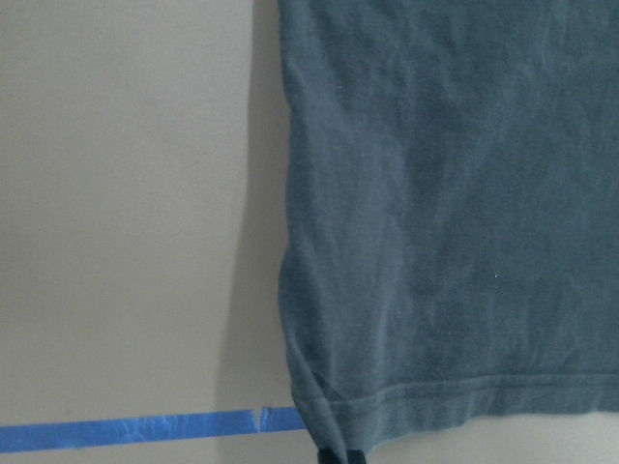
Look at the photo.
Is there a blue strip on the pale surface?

Yes, a blue strip runs across the pale surface.

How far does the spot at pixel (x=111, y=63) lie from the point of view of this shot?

16.5 centimetres.

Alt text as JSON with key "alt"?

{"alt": "Dark blue-grey fabric with a stitched hem lying on a pale surface beside a strip of blue tape"}

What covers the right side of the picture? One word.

Fabric

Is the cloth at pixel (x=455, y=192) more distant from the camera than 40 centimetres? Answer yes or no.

No.

